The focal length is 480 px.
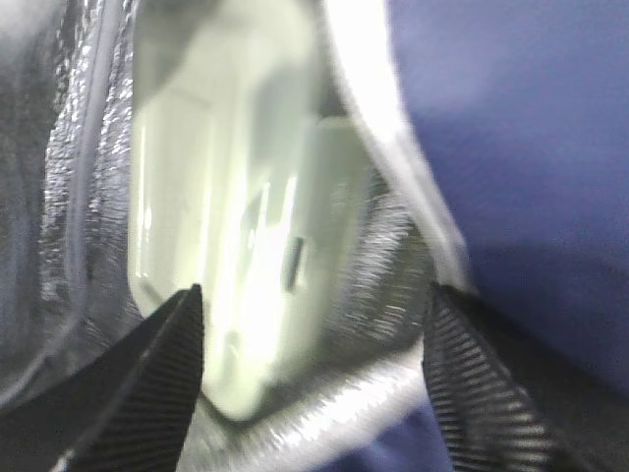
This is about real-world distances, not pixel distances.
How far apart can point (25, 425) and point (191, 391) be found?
0.045 metres

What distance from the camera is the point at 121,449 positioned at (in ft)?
0.237

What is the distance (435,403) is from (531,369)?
3.6 cm

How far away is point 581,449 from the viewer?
0.059 metres

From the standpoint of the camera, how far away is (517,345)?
89 mm

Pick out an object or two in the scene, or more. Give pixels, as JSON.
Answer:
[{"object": "lunch box", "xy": [237, 226]}]

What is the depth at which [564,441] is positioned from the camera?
0.061 m

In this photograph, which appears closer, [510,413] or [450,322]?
[510,413]

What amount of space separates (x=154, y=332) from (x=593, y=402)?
75 mm

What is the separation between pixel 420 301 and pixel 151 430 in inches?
3.47

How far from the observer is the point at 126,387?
0.076 m

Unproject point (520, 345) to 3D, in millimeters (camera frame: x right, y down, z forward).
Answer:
(37, 23, 89)

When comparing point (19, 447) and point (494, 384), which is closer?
point (19, 447)

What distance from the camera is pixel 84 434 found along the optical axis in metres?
0.063

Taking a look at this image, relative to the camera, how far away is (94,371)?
0.081 metres

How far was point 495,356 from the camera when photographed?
0.278 feet

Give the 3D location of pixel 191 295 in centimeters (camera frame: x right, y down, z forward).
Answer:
(-2.9, 1.8, 11.0)

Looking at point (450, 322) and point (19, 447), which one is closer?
point (19, 447)
